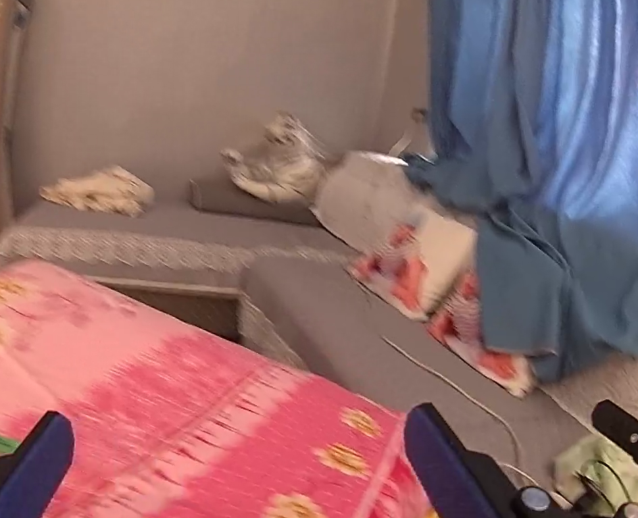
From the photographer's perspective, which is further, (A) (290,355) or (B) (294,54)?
(B) (294,54)

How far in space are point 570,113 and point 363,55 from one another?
5.451 ft

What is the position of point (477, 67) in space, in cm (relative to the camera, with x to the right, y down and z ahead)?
(76.6, -88.2, 169.2)

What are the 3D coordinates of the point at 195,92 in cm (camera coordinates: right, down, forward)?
(-66.4, -96.5, 217.2)

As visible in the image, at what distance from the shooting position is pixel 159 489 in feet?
0.924

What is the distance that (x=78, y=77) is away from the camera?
186.0cm

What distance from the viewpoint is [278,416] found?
40.9 cm

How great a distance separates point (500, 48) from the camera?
4.570 feet

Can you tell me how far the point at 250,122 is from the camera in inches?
92.87

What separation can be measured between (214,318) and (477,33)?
5.796 ft

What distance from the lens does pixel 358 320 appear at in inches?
44.90

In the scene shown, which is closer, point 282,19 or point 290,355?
point 290,355

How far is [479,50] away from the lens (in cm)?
167.4

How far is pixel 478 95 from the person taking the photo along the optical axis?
1688 millimetres

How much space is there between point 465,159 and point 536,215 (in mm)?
487

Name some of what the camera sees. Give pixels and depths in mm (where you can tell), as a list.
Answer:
- pink flowered blanket [170,377]: 436 mm
- blue curtain [576,107]

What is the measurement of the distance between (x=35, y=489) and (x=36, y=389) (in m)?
0.371

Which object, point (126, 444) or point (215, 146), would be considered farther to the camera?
point (215, 146)
